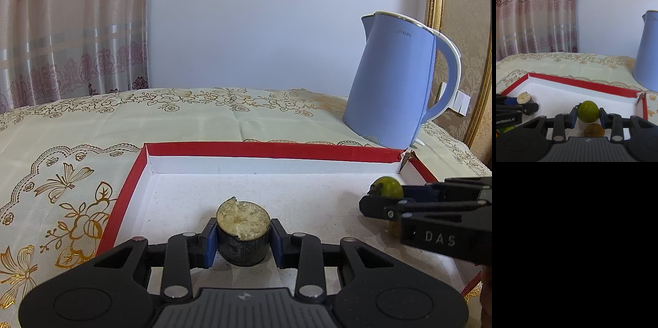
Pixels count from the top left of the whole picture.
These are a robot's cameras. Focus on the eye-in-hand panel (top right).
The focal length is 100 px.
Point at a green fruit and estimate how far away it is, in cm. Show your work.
Pixel: (588, 113)
Edges: (588, 100), (588, 123)
Apparent size = 123 - 100 = 23 px
Physical size: about 3.1 cm
Distance = focal length * physical size / apparent size = 100 * 3.1 / 23 = 13.5 cm
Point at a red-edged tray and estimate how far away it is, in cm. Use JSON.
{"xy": [585, 84], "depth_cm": 22.0}
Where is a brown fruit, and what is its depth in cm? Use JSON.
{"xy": [594, 130], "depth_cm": 13.2}
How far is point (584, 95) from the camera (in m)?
0.229
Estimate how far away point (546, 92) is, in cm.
23.9
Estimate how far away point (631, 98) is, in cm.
19.5
